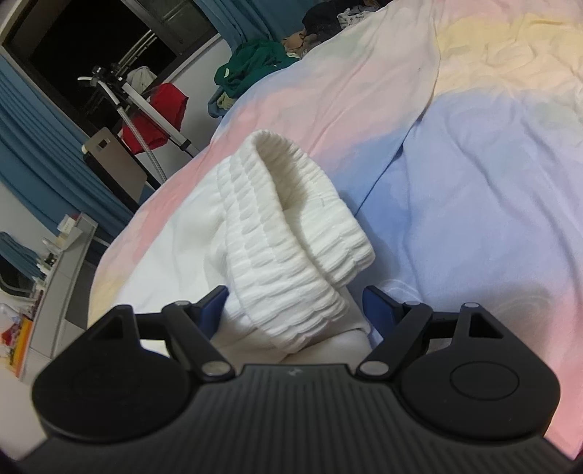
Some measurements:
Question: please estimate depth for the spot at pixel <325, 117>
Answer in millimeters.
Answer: 350 mm

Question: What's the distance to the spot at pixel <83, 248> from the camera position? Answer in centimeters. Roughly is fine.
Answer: 145 cm

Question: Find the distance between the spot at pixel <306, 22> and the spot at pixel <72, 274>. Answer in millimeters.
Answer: 2035 mm

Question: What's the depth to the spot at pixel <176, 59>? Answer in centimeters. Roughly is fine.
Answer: 143 cm

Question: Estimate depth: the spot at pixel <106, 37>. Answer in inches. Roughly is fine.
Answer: 49 in

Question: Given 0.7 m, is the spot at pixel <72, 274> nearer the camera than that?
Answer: No

